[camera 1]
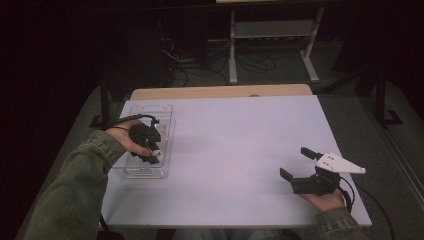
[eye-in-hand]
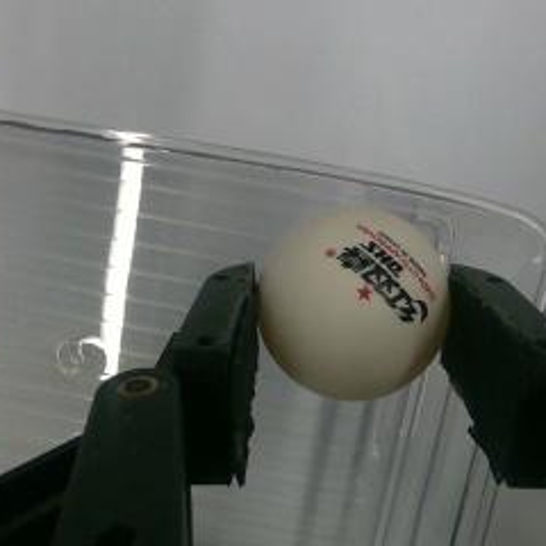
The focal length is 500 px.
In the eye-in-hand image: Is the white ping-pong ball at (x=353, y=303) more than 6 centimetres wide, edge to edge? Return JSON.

{"answer": false}

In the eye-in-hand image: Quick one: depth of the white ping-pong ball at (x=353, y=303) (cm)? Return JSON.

{"answer_cm": 8.0}

